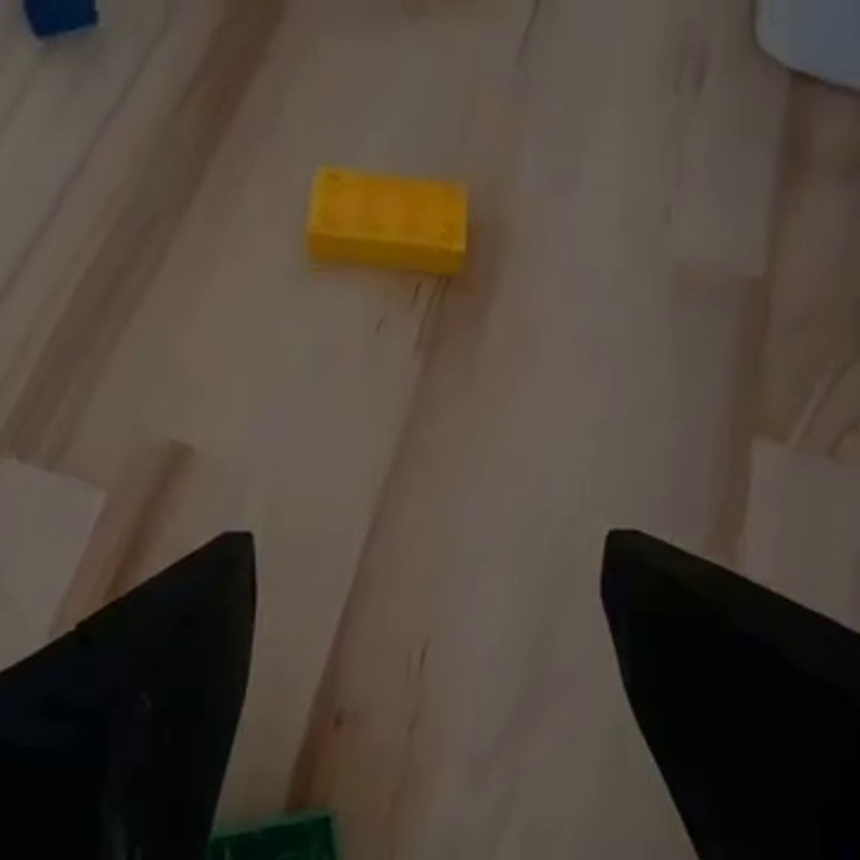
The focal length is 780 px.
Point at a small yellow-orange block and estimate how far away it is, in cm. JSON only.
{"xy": [385, 218], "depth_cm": 30.7}
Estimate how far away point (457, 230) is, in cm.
30.6
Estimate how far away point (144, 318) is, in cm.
30.2
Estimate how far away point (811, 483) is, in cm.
31.0
